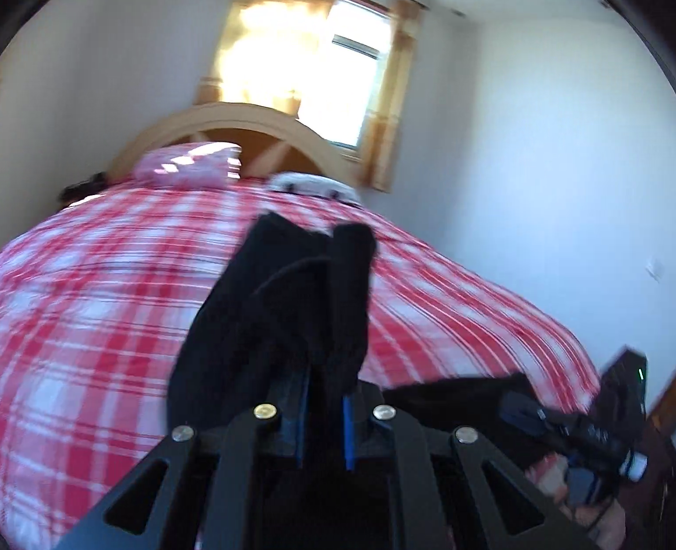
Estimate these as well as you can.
Q1. How far off is the point at (122,182) from whoever took this picture?
A1. 1072 mm

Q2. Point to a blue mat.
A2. The camera can't see the blue mat from here.

Q3. Can you tell how far the point at (173,193) is from the camera?
A3. 968 mm

Q4. Give the depth of the white spotted pillow relative to the camera.
A4. 1506 mm

Q5. What's the spatial distance between the point at (432,328) and the arched wooden headboard seen at (228,123)?
A5. 1726 mm

